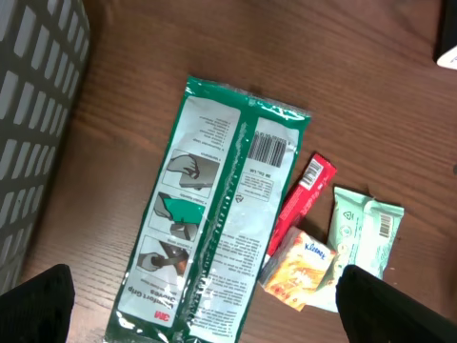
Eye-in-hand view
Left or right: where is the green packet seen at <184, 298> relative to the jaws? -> left
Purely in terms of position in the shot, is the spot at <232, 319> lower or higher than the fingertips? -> lower
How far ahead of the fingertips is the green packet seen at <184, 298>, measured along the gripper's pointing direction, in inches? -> 6.2 inches
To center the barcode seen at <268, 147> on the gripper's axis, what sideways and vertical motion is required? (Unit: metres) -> right by 0.068 metres, then down by 0.049 metres
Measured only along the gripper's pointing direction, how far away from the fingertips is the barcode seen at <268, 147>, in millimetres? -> 235 millimetres
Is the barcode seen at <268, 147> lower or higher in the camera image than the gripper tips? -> higher
